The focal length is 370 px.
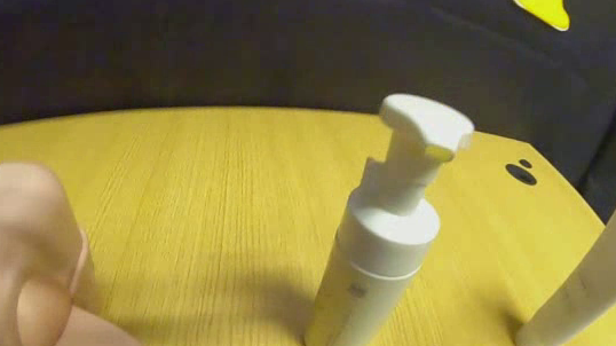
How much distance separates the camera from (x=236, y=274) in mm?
281

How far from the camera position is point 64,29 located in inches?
14.69

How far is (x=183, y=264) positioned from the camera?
0.926ft

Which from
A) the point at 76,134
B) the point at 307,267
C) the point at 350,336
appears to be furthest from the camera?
the point at 76,134

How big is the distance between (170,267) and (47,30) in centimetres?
39.2

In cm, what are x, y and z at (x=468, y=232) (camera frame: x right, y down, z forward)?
(18.0, 5.9, 37.8)

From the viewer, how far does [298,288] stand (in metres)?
0.276

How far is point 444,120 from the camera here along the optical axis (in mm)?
130

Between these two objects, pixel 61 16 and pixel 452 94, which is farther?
pixel 452 94

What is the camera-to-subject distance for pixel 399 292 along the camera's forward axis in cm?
17.7

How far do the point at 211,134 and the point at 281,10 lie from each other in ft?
0.680

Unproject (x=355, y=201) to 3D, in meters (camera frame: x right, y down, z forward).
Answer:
(0.021, 0.013, 0.165)

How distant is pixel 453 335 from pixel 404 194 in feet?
0.620

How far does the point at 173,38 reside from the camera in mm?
424

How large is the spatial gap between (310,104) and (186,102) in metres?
0.176

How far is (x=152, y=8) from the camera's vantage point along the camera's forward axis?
38.8cm

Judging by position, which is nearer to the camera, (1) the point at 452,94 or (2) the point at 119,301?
(2) the point at 119,301
